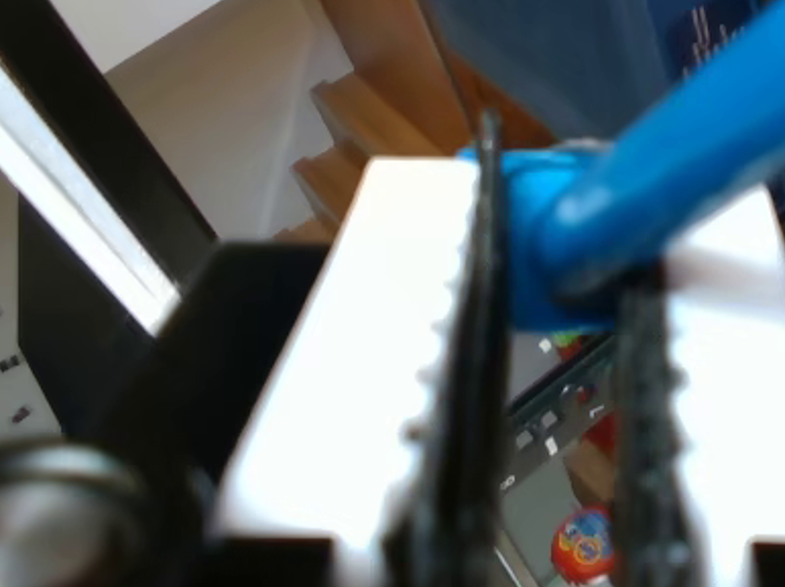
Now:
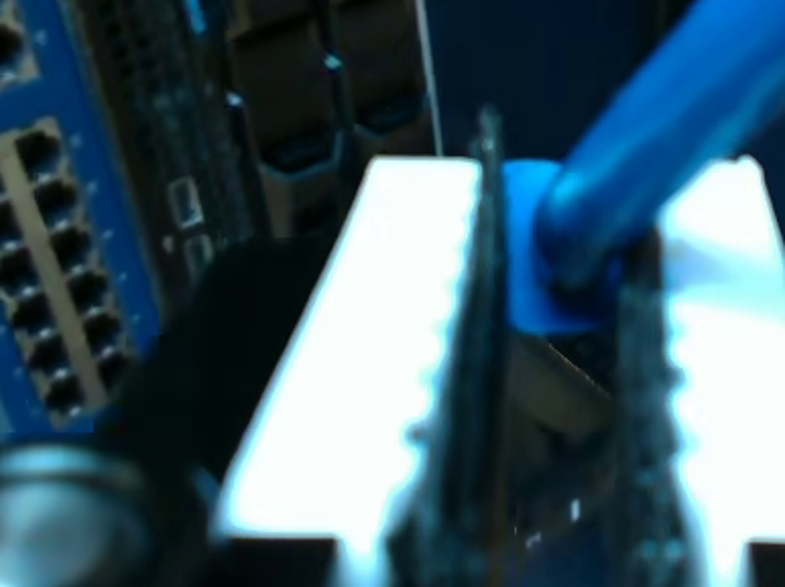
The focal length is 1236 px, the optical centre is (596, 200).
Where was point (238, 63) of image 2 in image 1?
out of view
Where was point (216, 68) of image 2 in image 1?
out of view
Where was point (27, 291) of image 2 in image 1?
out of view
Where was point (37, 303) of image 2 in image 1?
out of view
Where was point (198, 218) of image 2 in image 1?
out of view
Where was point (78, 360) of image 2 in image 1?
out of view
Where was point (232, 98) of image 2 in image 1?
out of view
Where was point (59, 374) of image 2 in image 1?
out of view
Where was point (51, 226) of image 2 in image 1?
out of view
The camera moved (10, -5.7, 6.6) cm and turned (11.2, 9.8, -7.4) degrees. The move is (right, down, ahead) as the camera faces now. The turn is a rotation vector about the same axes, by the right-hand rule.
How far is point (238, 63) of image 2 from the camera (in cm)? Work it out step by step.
Same point in image 1: out of view, so can't triangulate
Estimated depth: about 30.2 cm
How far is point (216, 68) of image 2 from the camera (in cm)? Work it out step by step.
Same point in image 1: out of view, so can't triangulate
Estimated depth: about 29.9 cm
